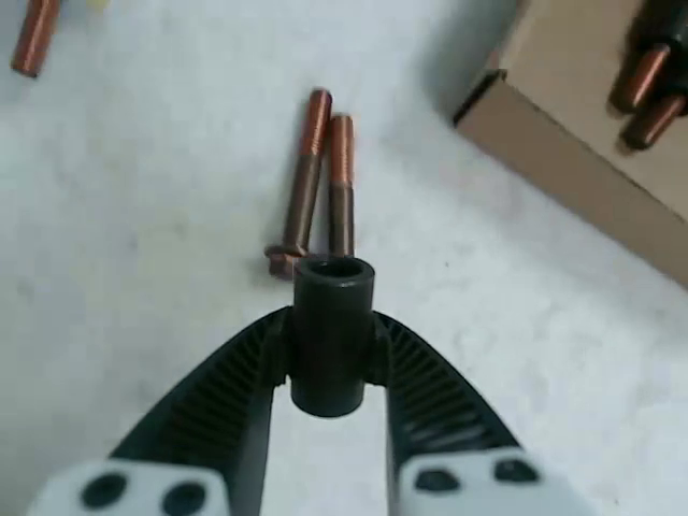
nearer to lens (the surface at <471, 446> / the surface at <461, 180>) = The surface at <471, 446>.
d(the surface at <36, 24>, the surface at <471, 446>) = 200 mm.
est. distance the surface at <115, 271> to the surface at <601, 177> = 179 mm.
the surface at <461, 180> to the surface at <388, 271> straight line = 49 mm.
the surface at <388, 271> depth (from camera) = 189 mm.
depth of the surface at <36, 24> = 174 mm.
